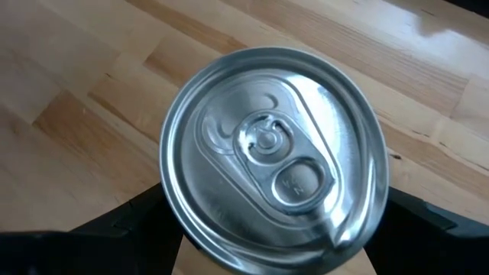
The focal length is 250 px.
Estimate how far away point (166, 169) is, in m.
0.077
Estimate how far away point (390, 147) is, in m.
0.180
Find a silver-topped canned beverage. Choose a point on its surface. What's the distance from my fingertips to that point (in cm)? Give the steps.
Where the fingertips would meet: at (273, 179), depth ~ 10.9 cm
Silver-topped canned beverage: at (273, 168), depth ~ 7.4 cm
Forward = object depth - fingertip depth = 7.4 - 10.9 = -3.5 cm
Right of the fingertips ~ -0.3 cm
Down from the fingertips ~ -0.9 cm
Straight-line distance = sqrt(forward**2 + right**2 + down**2) = sqrt((-3.5)**2 + (-0.3)**2 + (-0.9)**2) = 3.6 cm
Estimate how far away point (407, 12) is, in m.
0.208
